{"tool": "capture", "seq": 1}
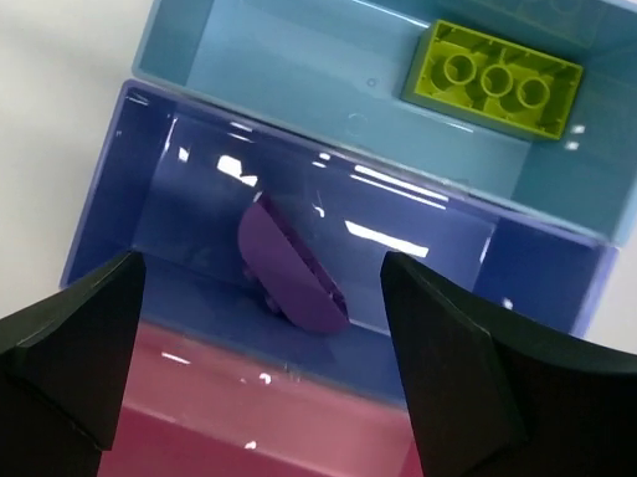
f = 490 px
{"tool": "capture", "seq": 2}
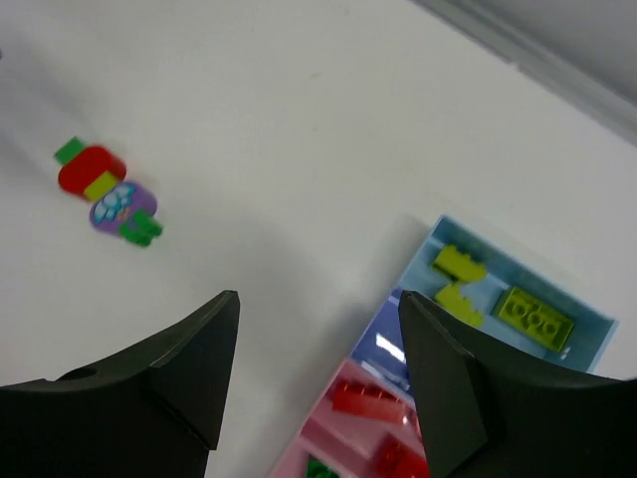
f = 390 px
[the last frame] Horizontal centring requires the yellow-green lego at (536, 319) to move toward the left.
